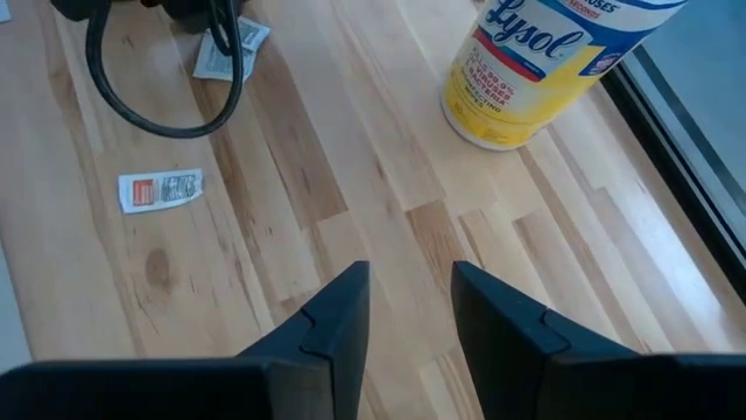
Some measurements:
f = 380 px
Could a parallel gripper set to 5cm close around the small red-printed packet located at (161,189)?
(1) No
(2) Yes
2
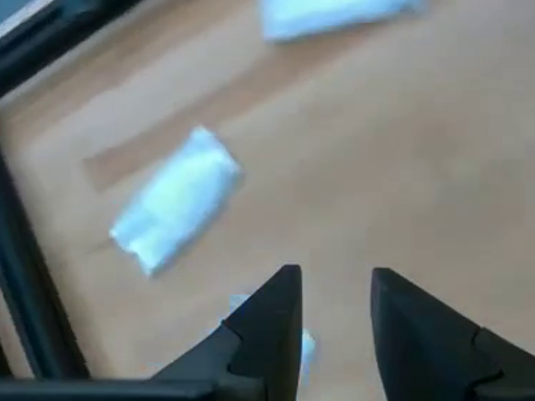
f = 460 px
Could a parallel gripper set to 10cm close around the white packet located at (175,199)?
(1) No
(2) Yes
2
